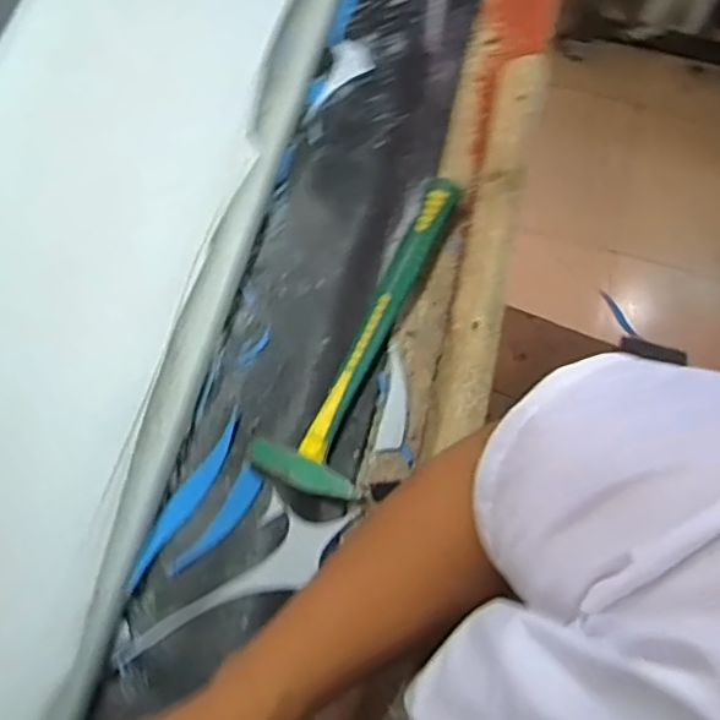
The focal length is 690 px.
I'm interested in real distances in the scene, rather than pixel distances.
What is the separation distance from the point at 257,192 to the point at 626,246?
1624mm

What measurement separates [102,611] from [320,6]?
594 mm

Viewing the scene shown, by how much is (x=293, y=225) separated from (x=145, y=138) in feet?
0.668

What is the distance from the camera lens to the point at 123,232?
68.1 cm

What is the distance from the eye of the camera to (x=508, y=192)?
59.3 centimetres

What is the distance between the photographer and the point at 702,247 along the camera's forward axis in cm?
190.3

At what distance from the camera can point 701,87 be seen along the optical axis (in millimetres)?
2040

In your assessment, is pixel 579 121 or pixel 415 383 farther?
pixel 579 121

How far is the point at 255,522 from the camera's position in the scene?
539 millimetres

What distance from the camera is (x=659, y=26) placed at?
6.783 feet

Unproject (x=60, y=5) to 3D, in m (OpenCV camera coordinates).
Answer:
(-0.294, -0.348, 0.674)

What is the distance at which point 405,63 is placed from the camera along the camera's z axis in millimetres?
716

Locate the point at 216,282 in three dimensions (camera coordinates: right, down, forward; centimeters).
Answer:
(-12.4, -6.7, 59.1)

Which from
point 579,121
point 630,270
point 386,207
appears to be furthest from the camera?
point 630,270

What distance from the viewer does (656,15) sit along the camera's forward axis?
2047mm

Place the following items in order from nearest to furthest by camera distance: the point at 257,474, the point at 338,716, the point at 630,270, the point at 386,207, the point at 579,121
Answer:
1. the point at 338,716
2. the point at 257,474
3. the point at 386,207
4. the point at 579,121
5. the point at 630,270

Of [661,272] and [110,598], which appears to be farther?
[661,272]

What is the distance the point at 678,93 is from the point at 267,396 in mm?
1960

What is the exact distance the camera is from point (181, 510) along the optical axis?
1.772ft

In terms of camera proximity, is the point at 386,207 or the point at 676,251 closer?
the point at 386,207

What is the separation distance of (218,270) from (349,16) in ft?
1.079

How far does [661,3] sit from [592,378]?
83.08 inches

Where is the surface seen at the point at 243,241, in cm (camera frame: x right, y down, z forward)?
(-10.5, -10.6, 61.5)
